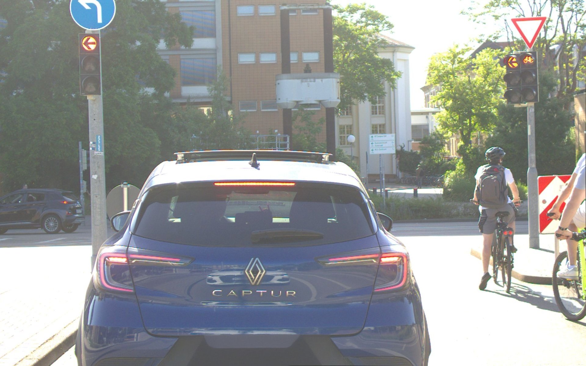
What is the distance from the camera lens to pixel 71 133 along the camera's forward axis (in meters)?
50.7

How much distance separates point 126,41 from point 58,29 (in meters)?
4.88

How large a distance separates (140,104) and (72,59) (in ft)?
13.1

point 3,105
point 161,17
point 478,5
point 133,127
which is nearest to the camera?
point 3,105

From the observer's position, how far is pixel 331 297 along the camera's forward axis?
16.0ft

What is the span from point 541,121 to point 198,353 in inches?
1409

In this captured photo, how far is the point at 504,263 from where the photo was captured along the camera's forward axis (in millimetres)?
13380

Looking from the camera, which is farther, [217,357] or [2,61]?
[2,61]

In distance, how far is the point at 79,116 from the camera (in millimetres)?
51250

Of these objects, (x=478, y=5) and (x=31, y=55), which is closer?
(x=31, y=55)

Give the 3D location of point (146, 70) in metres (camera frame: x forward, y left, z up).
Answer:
(54.80, 7.57, 5.64)

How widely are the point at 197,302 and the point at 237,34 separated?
75532 mm

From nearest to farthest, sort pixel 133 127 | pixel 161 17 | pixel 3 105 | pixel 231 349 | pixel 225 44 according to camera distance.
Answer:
pixel 231 349, pixel 3 105, pixel 133 127, pixel 161 17, pixel 225 44

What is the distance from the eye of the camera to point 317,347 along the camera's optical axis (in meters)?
4.90

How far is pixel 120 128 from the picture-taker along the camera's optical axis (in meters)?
61.9

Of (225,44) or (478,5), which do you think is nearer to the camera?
(478,5)

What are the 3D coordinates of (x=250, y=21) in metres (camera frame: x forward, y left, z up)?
(79.44, 3.06, 11.93)

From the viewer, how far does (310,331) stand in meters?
4.90

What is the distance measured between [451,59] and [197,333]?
248 ft

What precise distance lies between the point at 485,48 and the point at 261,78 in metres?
18.3

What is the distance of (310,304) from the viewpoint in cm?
490

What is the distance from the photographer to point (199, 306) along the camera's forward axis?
4.89 m

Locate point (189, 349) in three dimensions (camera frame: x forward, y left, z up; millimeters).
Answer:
(4897, 473, -791)
